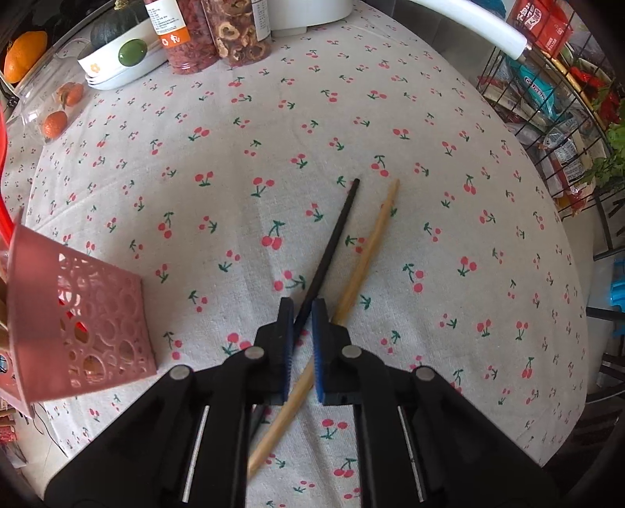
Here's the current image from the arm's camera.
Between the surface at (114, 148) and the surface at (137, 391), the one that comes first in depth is the surface at (137, 391).
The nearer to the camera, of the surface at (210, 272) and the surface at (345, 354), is the surface at (345, 354).
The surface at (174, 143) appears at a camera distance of 15.8 cm.
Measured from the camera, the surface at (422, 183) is 14.5 cm away.
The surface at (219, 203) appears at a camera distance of 14.4 cm.
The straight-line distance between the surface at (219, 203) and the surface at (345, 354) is 11.5 cm.
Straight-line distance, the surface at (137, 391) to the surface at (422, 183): 23.8 cm.
